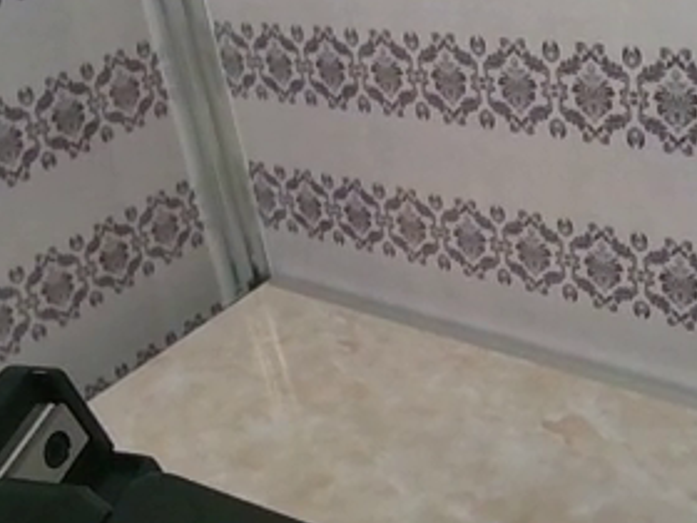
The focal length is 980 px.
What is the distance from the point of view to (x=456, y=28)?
69.9 centimetres

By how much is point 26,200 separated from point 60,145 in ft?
0.177

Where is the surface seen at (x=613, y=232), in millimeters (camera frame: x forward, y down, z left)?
(686, -20, -188)

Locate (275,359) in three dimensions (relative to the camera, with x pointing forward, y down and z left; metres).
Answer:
(0.814, 0.081, 0.060)

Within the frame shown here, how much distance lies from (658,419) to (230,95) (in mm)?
481

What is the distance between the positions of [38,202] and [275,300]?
221 mm

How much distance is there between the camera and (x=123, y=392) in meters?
0.814

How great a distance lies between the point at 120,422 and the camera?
2.542 ft

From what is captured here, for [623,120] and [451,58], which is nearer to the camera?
[623,120]

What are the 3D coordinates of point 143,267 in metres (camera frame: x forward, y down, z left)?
(0.915, 0.006, 0.188)

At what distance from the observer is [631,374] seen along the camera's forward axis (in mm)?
717

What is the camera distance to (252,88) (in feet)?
2.890

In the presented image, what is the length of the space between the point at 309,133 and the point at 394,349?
0.205 meters

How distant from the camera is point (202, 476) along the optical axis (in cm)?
69.4

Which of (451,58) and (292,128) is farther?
(292,128)

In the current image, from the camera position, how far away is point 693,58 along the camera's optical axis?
1.925ft

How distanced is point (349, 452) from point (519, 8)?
0.326 m

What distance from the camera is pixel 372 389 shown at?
751mm

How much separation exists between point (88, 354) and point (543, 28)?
0.495 metres

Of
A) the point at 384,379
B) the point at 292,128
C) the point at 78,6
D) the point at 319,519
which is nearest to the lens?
the point at 319,519

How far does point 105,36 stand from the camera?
839mm

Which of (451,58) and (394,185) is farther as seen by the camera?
(394,185)

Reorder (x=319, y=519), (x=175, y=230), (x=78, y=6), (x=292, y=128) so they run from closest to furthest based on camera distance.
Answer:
(x=319, y=519) < (x=78, y=6) < (x=292, y=128) < (x=175, y=230)
